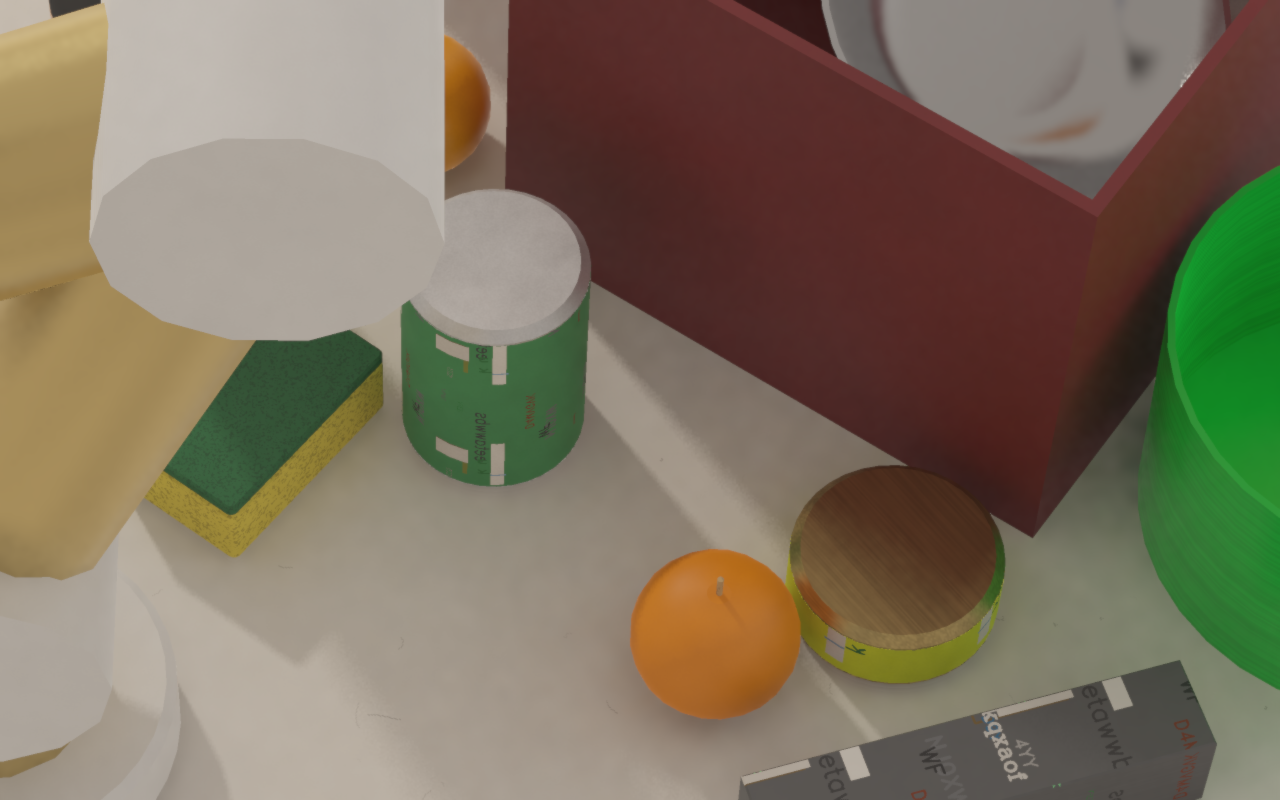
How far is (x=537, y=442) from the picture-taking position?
72.44 inches

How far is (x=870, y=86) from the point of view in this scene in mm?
1706

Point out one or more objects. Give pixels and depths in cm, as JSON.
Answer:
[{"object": "sponge", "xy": [269, 435], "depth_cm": 182.8}]

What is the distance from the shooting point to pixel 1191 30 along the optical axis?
1.895 metres

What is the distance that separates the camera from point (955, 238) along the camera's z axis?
1.741 meters

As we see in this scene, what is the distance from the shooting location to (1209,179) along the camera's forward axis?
1.805 meters

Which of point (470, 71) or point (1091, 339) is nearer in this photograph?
point (1091, 339)

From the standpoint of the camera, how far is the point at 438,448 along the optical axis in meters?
1.848

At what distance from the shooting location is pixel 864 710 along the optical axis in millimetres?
1813

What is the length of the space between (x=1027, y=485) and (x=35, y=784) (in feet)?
1.336

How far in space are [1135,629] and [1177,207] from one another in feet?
0.574

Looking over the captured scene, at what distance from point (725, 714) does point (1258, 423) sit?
26.9 centimetres

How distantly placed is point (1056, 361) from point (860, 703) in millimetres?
161

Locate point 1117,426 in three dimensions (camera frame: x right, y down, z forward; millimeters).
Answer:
(195, 11, 1891)

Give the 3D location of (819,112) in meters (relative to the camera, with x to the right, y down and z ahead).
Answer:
(0.067, -0.108, 1.735)

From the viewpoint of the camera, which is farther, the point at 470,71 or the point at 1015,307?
the point at 470,71

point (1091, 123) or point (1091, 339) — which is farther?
point (1091, 123)

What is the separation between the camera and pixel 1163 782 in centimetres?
177.4
